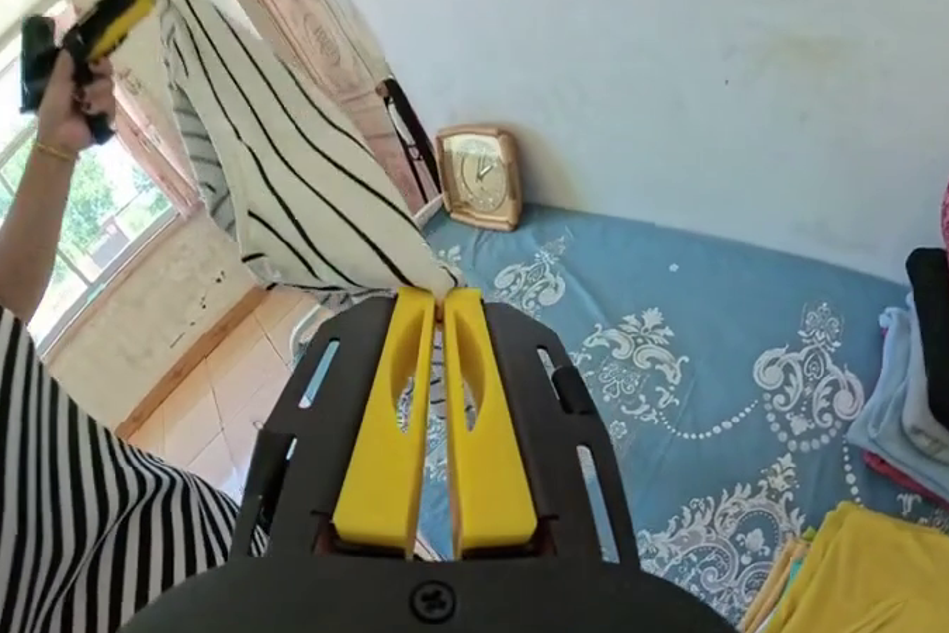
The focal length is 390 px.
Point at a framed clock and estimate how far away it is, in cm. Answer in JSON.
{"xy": [480, 168], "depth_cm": 128.0}
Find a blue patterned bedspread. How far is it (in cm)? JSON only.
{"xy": [727, 379], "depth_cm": 60.1}
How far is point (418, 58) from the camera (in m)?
1.193
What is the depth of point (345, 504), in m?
0.062
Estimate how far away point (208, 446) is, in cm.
232.3
